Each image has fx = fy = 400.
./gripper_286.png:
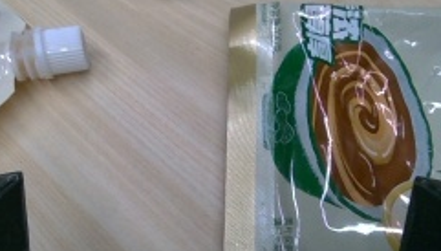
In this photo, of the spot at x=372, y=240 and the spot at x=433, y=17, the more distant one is the spot at x=433, y=17.
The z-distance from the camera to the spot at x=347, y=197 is 0.13 m.
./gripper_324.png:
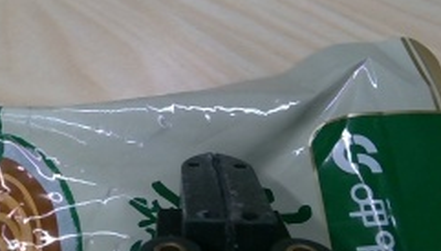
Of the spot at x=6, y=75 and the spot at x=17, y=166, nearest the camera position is the spot at x=17, y=166.
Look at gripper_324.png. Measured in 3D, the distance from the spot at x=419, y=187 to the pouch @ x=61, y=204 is 0.08 m.
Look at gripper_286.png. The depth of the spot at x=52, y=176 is 0.13 m.
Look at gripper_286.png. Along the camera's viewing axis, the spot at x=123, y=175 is 0.14 m out.
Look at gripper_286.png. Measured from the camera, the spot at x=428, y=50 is 0.15 m away.
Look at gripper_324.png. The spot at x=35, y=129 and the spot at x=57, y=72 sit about 0.04 m from each other.
